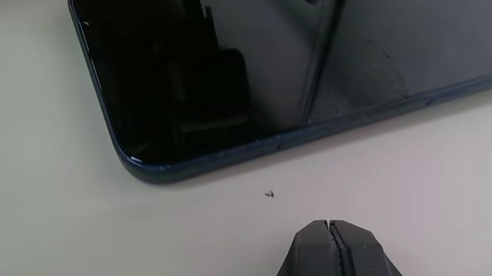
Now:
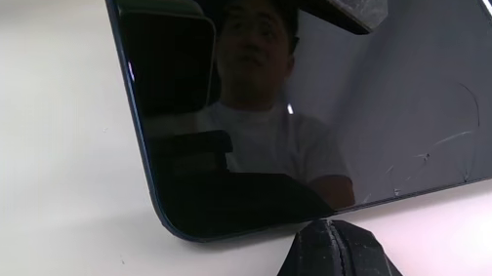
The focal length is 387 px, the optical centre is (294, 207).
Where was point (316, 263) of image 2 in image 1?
on the gripper
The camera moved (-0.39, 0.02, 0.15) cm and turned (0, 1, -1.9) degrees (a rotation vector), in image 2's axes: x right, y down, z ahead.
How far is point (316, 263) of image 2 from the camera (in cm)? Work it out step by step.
Same point in image 1: it moves with the camera, so can't triangulate
Depth by eye ≈ 7.2 cm
